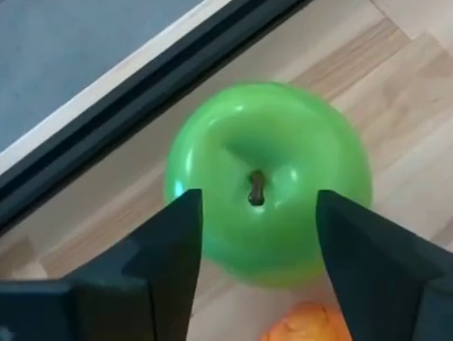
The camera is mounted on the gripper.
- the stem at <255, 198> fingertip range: 1 centimetre
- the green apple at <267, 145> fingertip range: 2 centimetres
